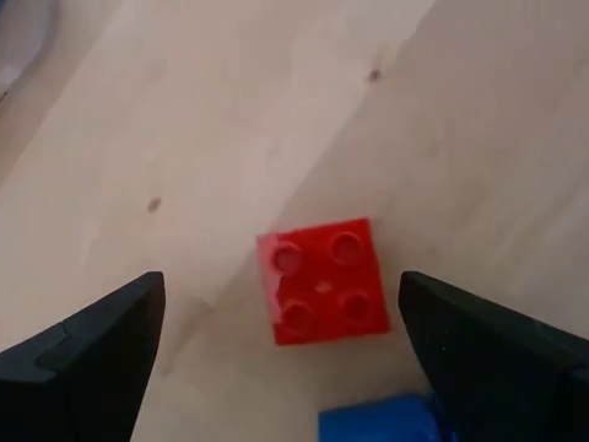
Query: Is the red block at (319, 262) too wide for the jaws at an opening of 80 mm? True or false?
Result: false
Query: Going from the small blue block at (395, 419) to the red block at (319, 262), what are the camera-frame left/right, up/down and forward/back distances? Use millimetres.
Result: left by 23 mm, up by 46 mm, back by 4 mm
